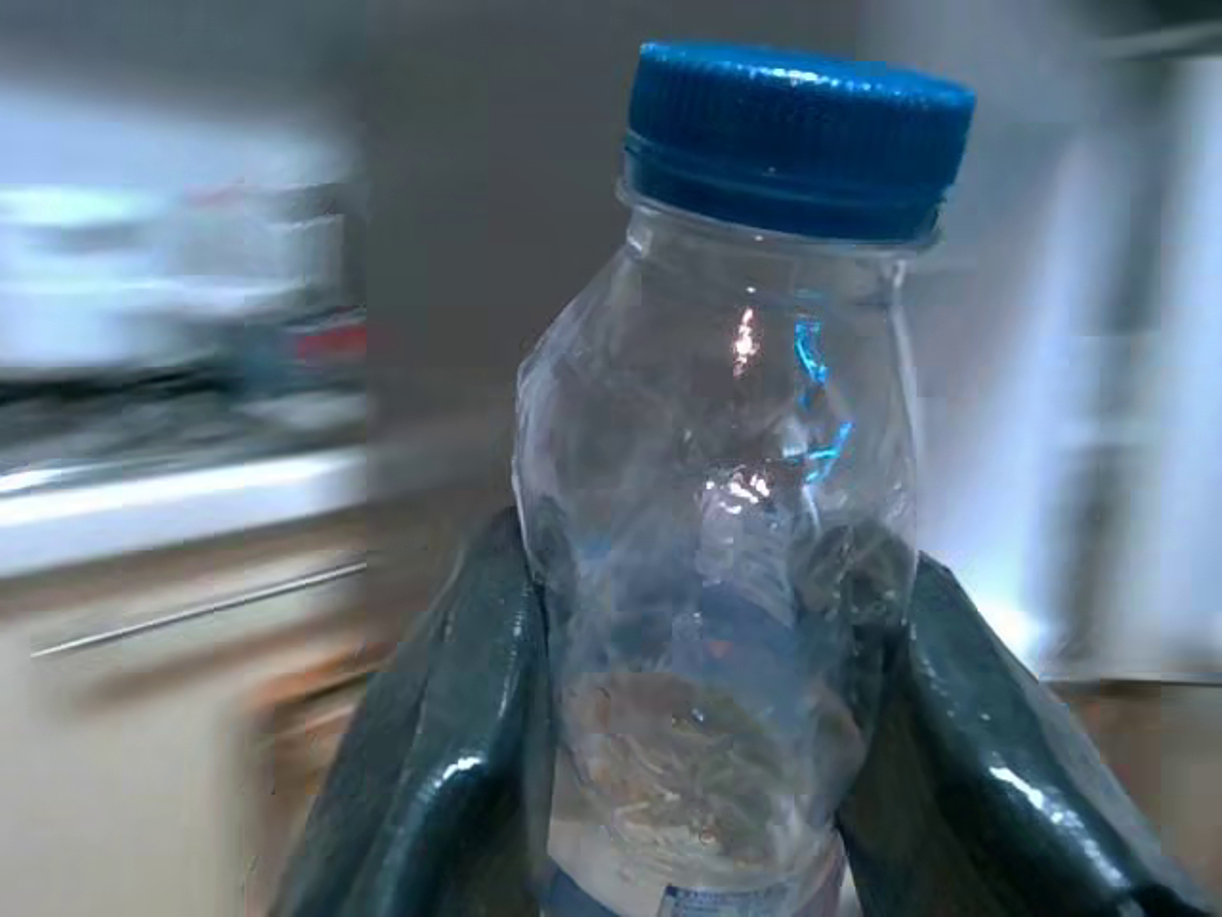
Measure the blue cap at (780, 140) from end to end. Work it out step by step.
Real size ≈ 2.8 cm
Endpoints: (628, 119), (957, 166)
Size in the image = sqrt((957 - 628)^2 + (166 - 119)^2) = 332 px
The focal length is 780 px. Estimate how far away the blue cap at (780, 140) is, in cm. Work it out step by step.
Distance from the camera = focal length * real size / size in the image = 780 * 2.8 / 332 = 6.6 cm
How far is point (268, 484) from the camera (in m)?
0.553
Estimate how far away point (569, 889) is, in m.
0.086
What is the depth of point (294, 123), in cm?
87.2
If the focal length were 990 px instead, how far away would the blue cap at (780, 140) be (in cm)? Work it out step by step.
Distance from the camera = focal length * real size / size in the image = 990 * 2.8 / 332 = 8.3 cm
